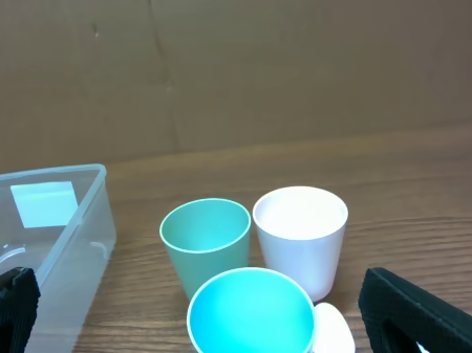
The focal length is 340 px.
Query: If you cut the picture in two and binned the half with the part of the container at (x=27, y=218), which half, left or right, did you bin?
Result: left
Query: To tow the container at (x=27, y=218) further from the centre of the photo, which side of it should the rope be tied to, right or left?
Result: left
